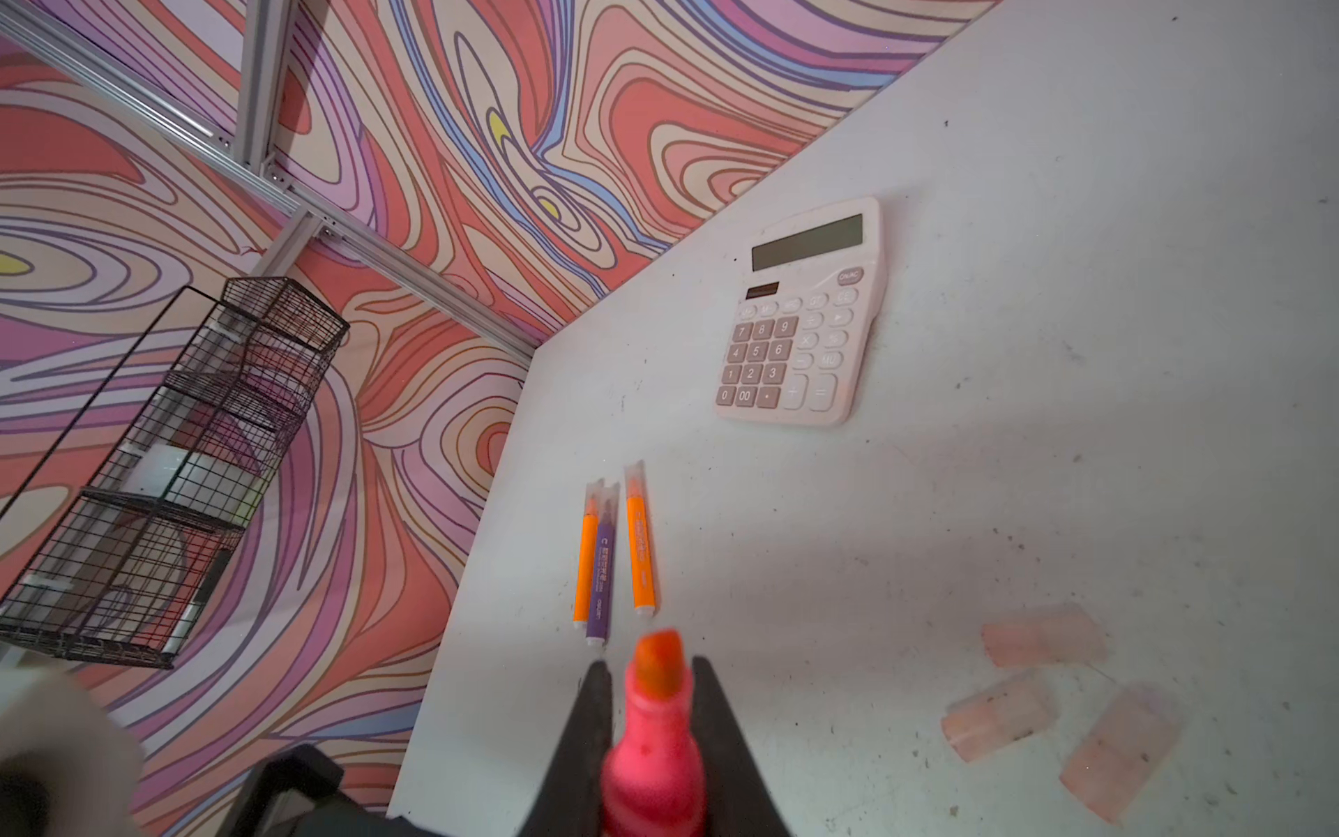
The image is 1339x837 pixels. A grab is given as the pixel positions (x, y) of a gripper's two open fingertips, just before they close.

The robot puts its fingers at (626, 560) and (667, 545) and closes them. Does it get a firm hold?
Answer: Yes

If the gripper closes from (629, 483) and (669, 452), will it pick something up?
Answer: No

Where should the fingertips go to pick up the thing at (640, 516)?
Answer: [[629, 569], [661, 534]]

